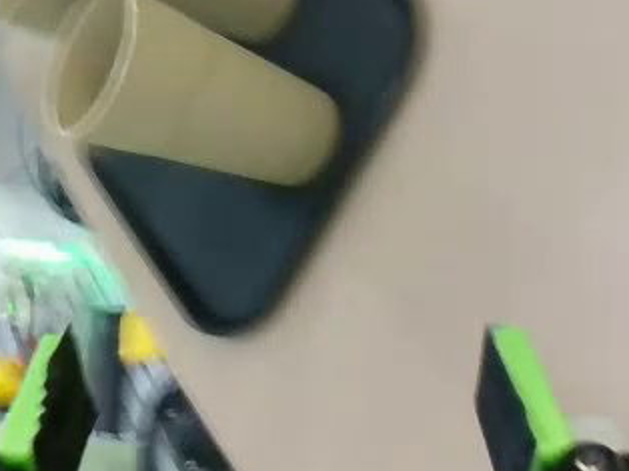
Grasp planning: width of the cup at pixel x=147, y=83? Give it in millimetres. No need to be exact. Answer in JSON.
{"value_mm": 72}
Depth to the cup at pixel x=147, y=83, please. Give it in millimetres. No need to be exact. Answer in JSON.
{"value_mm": 348}
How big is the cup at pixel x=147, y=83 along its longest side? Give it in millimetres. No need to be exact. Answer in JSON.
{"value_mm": 169}
